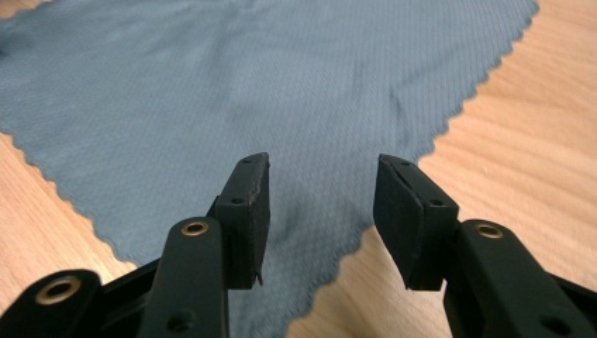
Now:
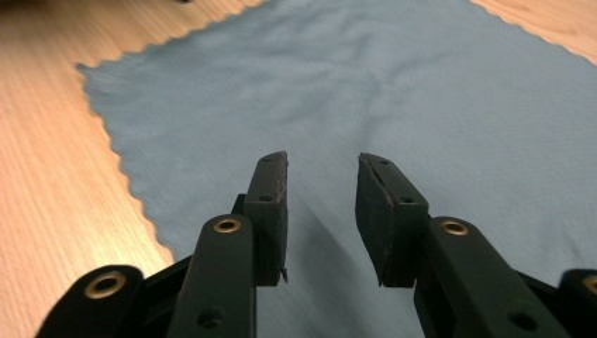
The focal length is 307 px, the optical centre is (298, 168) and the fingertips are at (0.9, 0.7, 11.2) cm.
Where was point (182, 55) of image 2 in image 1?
[53, 15]
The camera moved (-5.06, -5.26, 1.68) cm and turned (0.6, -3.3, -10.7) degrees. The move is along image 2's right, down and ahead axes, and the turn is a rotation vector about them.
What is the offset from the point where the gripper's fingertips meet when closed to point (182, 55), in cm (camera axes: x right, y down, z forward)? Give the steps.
Match in image 1: (53, 15)
Lens distortion: small
With the camera's turn undone = (53, 15) rotated by (-0.6, 3.3, 10.7) degrees = (112, -14)
Disparity in x = 112 − 182 = -70 px
Pixels from centre = 112 − 298 = -186 px
Depth = (focal length × move right − pixels from centre × move ahead) ÷ disparity = (307 × (-5.06) − (-186) × 1.68) ÷ (-70) = (-1553.42 − (-312.48)) ÷ (-70) = -1240.94 ÷ (-70) = 17.7 cm
Right of the camera = (x − centre x) × depth ÷ focal length = (182 − 298) × 17.7 ÷ 307 = -6.7 cm
Down from the camera = (y − centre y) × depth ÷ focal length = (55 − 168) × 17.7 ÷ 307 = -6.5 cm
From the fingertips = (right, down, depth) − fingertips = (-6.7, -6.5, 17.7) − (0.9, 0.7, 11.2) = (-7.6, -7.2, 6.5) cm
Would the fingertips close on that exact spot? no
